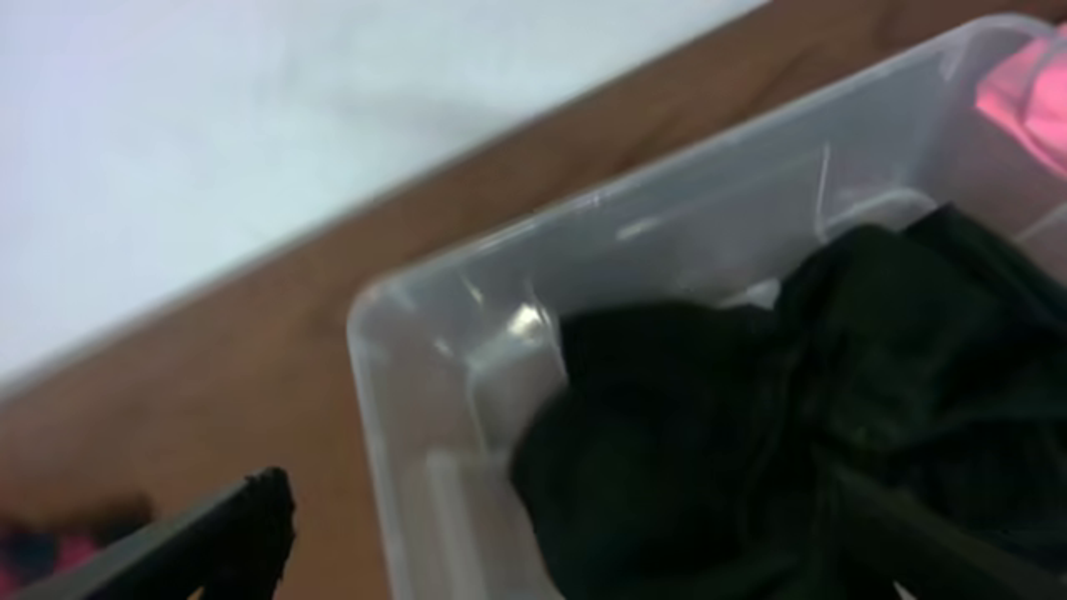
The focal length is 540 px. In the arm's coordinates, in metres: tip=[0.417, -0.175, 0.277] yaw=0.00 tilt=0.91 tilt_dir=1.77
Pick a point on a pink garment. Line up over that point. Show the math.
Pink garment: pixel (1021, 102)
Where the gripper would land: (632, 531)
Gap right in the picture ≈ 0.215 m
Gap up in the picture ≈ 0.200 m
Picture right, in the arm's axes = (cos(yaw), sin(yaw)) = (cos(0.00), sin(0.00)) = (1.000, 0.000)
Picture up, in the arm's axes = (-sin(yaw), cos(yaw)) = (0.000, 1.000)
Move = gap right × picture right + gap up × picture up = 0.215 × (1.000, 0.000) + 0.200 × (0.000, 1.000) = (0.215, 0.200) m
Target = tip + move = (0.417, -0.175) + (0.215, 0.200) = (0.632, 0.025) m
Distance to move = √(0.215² + 0.200²) = 0.294 m
Lined up to begin with (within 0.02 m)? 0.294 ≥ 0.02, so no
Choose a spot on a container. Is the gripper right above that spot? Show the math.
Container: pixel (879, 149)
Where the gripper would land: (632, 531)
Gap right in the picture ≈ 0.166 m
Gap up in the picture ≈ 0.216 m
Picture right, in the arm's axes = (cos(yaw), sin(yaw)) = (cos(0.00), sin(0.00)) = (1.000, 0.000)
Picture up, in the arm's axes = (-sin(yaw), cos(yaw)) = (0.000, 1.000)
Move = gap right × picture right + gap up × picture up = 0.166 × (1.000, 0.000) + 0.216 × (0.000, 1.000) = (0.166, 0.216) m
Target = tip + move = (0.417, -0.175) + (0.166, 0.216) = (0.583, 0.041) m
Distance to move = √(0.166² + 0.216²) = 0.272 m
Lined up (within 0.02 m)? 0.272 ≥ 0.02, so no
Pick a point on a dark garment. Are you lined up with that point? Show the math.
Dark garment: pixel (894, 380)
Where the gripper would land: (632, 531)
Gap right in the picture ≈ 0.141 m
Gap up in the picture ≈ 0.072 m
Picture right, in the arm's axes = (cos(yaw), sin(yaw)) = (cos(0.00), sin(0.00)) = (1.000, 0.000)
Picture up, in the arm's axes = (-sin(yaw), cos(yaw)) = (0.000, 1.000)
Move = gap right × picture right + gap up × picture up = 0.141 × (1.000, 0.000) + 0.072 × (0.000, 1.000) = (0.141, 0.072) m
Target = tip + move = (0.417, -0.175) + (0.141, 0.072) = (0.558, -0.103) m
Distance to move = √(0.141² + 0.072²) = 0.158 m
Lined up (within 0.02 m)? 0.158 ≥ 0.02, so no
